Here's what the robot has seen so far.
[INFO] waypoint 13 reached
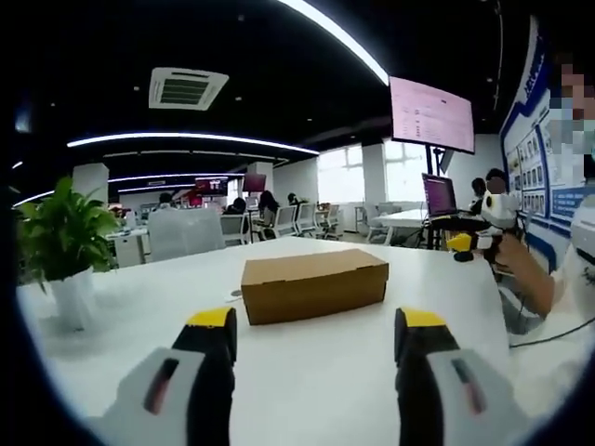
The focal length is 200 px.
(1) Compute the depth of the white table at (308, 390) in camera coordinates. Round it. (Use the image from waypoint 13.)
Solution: 7 inches
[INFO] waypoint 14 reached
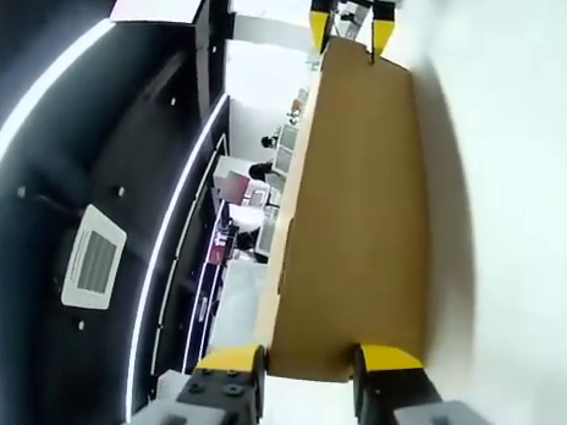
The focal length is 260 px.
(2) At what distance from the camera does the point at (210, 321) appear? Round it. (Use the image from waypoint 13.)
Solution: 3 inches
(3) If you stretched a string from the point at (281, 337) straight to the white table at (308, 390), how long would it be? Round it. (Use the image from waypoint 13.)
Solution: 5 inches
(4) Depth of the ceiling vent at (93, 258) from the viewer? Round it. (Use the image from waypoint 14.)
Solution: 80 inches
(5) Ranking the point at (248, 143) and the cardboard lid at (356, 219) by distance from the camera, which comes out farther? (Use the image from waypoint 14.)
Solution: the point at (248, 143)
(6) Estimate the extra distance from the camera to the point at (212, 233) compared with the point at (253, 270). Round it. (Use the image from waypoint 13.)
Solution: 26 inches
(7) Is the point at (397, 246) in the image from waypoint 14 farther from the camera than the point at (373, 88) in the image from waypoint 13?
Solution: no
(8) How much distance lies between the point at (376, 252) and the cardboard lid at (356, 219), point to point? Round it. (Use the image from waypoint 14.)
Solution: 1 inch
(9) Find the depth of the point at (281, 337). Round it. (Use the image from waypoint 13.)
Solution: 12 inches
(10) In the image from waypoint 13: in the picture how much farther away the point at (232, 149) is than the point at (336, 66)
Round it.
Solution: 109 inches
